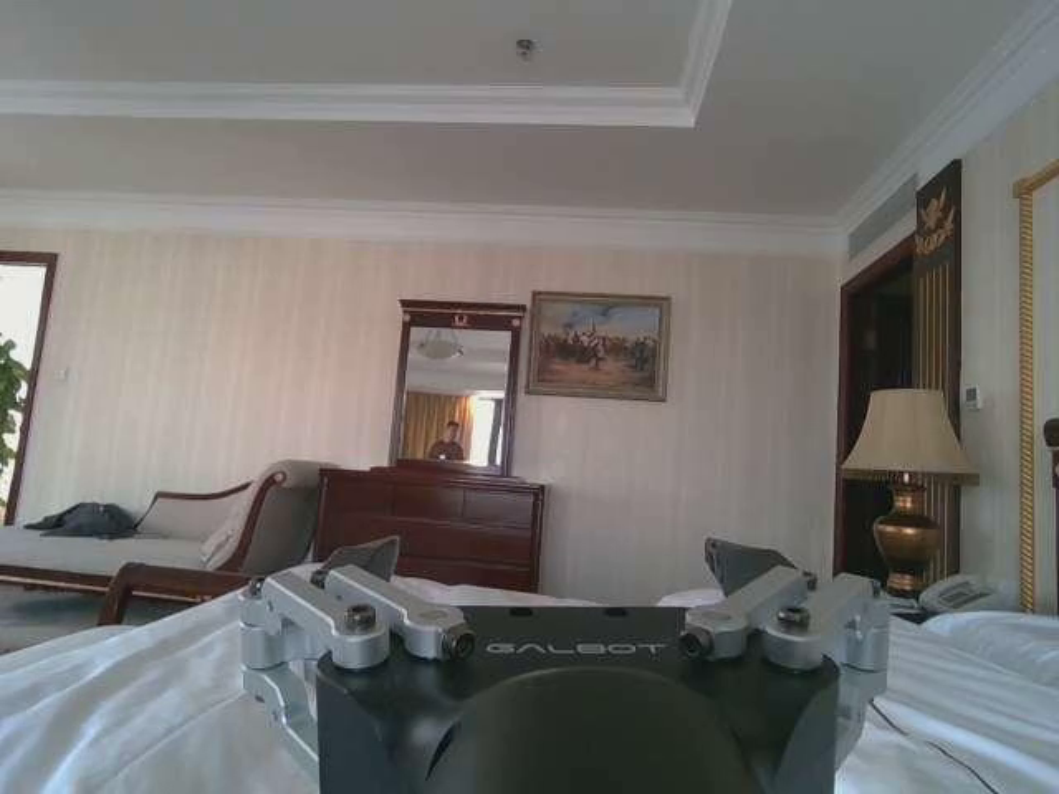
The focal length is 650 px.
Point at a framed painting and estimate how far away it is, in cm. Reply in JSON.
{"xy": [598, 346], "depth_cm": 378.9}
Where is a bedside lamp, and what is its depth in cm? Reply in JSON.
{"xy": [905, 445], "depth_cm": 221.9}
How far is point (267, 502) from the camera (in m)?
3.12
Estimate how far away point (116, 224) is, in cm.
419.3
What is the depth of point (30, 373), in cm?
412.2
